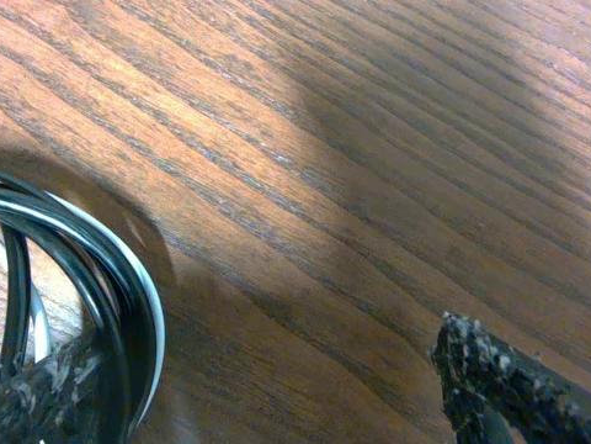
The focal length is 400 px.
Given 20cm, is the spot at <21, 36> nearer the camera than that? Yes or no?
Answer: Yes.
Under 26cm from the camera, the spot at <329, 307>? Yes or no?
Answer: Yes.
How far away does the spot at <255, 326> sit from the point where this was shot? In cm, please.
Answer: 10.4
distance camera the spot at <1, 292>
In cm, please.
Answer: 9.5
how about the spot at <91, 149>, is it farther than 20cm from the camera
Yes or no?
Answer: No.
